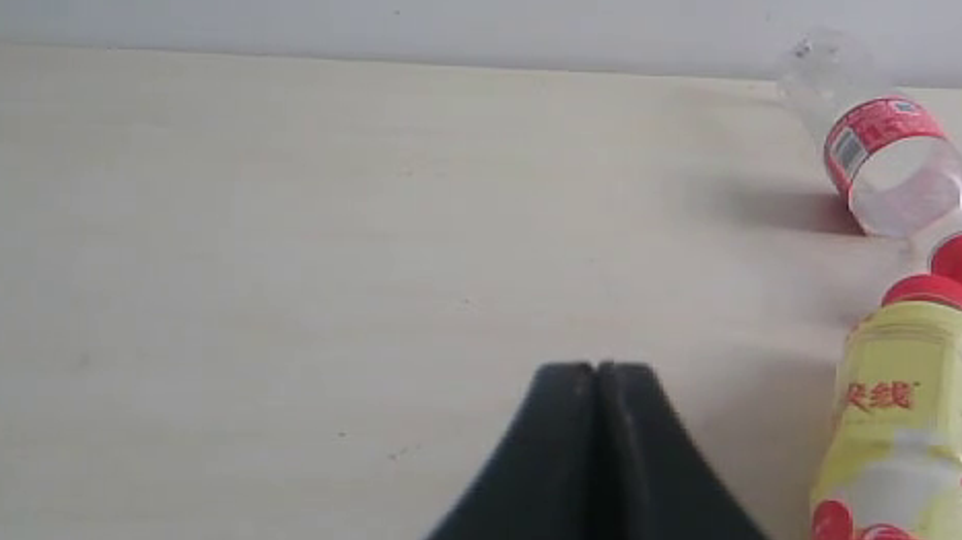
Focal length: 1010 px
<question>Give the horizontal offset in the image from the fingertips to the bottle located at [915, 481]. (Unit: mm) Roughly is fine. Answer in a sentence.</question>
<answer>My estimate is 96 millimetres to the right.</answer>
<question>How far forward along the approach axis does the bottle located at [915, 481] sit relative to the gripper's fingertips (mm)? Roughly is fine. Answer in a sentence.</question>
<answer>That'd be 156 millimetres.</answer>
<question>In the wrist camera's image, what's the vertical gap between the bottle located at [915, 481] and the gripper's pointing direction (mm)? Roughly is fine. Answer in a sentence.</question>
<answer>It's 125 millimetres down.</answer>
